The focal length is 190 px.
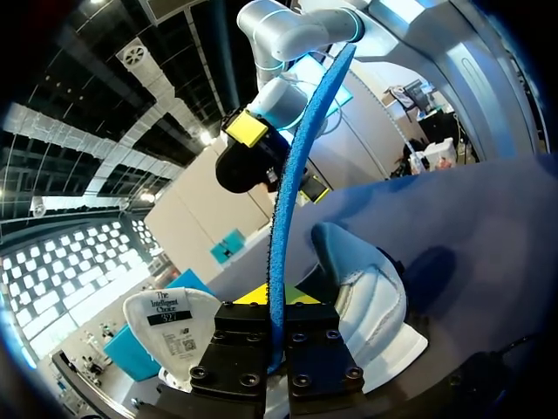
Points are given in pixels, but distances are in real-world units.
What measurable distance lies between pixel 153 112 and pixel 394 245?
193.59 inches

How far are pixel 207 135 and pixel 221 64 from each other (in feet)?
8.369

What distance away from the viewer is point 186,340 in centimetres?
10.8

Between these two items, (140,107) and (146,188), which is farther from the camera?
(146,188)

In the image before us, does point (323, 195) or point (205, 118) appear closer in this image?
point (323, 195)

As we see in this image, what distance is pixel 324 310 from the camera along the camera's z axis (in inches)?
2.96

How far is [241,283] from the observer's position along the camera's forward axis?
53.9cm

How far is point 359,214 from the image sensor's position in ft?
1.279

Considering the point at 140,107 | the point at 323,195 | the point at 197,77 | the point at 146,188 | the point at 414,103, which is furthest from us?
the point at 146,188

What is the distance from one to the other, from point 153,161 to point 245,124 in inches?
236.65

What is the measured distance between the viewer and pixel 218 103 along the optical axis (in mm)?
4600

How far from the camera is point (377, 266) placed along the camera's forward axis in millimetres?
94

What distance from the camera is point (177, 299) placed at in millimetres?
111

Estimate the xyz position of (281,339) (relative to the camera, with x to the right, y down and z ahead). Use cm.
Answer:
(0.2, 5.8, 7.1)

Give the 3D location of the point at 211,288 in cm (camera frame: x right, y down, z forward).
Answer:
(-29.4, 33.1, 73.5)

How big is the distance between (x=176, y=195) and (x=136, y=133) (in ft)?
9.728

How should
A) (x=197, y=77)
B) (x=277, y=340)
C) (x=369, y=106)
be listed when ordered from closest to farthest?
(x=277, y=340), (x=369, y=106), (x=197, y=77)

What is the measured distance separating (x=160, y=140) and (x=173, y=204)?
3704mm

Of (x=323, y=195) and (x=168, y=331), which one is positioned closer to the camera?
(x=168, y=331)

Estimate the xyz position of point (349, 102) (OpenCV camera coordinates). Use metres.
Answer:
(0.960, -1.492, 2.017)

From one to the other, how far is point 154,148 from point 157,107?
5.288 feet

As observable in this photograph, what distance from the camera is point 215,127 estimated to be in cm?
529.5

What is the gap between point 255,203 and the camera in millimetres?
2167
